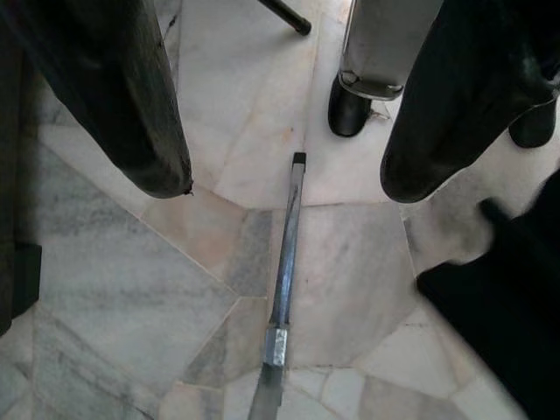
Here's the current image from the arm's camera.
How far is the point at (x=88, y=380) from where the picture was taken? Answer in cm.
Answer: The depth is 72.5 centimeters.
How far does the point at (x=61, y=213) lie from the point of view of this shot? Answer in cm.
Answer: I'd estimate 68.9 centimeters.
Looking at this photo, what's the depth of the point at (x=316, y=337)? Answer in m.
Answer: The camera is 0.657 meters from the point at (x=316, y=337).
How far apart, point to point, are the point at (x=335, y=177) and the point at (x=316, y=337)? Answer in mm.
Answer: Looks like 300 millimeters.
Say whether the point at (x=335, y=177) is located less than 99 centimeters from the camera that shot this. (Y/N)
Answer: Y.
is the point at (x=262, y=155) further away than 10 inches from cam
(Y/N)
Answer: Y.
